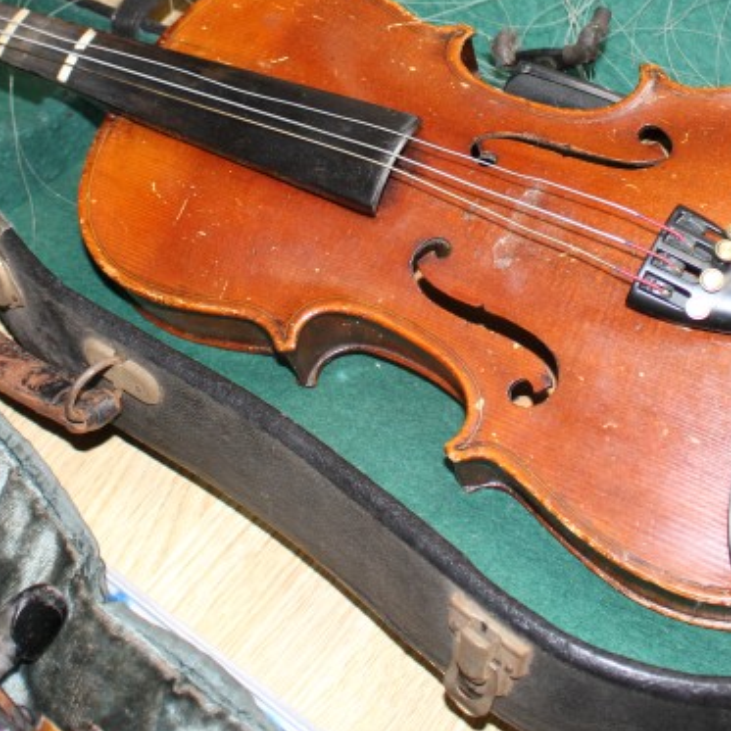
### Planning a pinch grasp on the case latch at x=481, y=659: how wide is it? Measure in m.
0.034

### Checking: how far is the case latch at x=481, y=659 from my camera right now? Measure in m.
0.831

### Tell me how far into the scene the violin at x=537, y=267 sits, measured from the camera. Measure in m.
0.844

